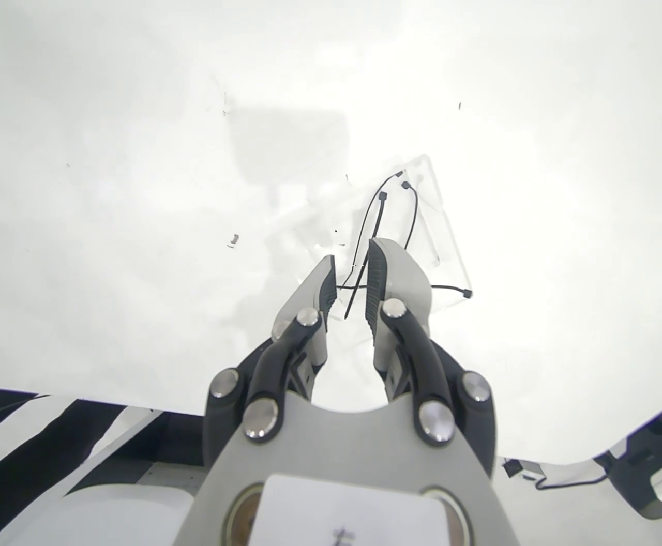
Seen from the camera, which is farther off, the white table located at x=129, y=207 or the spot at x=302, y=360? The white table located at x=129, y=207
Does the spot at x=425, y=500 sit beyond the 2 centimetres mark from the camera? Yes
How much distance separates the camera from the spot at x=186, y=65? 0.12 metres
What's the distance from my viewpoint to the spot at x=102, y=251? 0.16 metres
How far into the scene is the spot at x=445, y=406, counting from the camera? 0.06 metres
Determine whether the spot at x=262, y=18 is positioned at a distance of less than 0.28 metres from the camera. Yes
